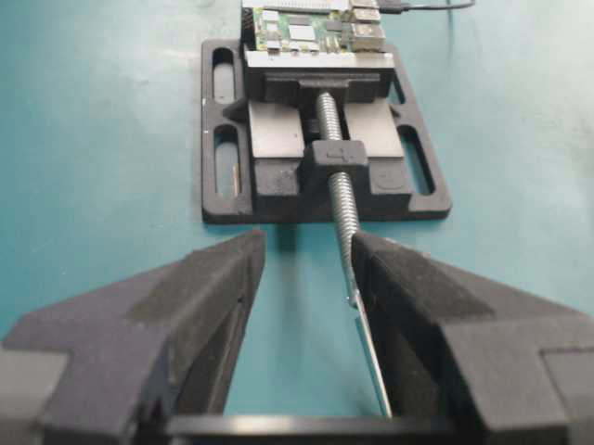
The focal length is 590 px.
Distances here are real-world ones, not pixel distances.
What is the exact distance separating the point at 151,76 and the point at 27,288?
8.29 inches

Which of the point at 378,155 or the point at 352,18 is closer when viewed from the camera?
the point at 378,155

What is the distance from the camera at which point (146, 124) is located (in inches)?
17.19

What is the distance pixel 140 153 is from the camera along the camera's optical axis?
0.417m

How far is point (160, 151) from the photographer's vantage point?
420 millimetres

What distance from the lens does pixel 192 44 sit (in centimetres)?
50.9

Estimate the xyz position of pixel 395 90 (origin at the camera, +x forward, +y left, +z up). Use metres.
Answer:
(0.487, -0.090, 0.106)

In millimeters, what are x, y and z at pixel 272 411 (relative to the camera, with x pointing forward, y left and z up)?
(314, 8, -102)

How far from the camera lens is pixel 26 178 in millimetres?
390

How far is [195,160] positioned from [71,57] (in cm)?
15.5

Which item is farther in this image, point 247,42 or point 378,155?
point 247,42

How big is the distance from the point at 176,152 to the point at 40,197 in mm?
96

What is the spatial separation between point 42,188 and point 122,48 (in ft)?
0.542

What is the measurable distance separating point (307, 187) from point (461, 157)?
0.496ft

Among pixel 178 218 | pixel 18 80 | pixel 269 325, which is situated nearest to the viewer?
pixel 269 325

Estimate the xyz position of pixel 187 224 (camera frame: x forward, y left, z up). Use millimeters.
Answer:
(380, 64, -4)

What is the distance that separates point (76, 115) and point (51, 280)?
14.7cm

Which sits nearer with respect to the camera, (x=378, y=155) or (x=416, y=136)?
(x=378, y=155)

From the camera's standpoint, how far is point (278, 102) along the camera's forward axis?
417 mm

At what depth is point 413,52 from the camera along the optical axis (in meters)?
0.532

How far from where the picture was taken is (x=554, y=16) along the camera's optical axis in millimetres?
601

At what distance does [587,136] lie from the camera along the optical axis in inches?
19.04

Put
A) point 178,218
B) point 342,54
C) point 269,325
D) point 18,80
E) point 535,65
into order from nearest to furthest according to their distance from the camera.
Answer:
point 269,325, point 178,218, point 342,54, point 18,80, point 535,65
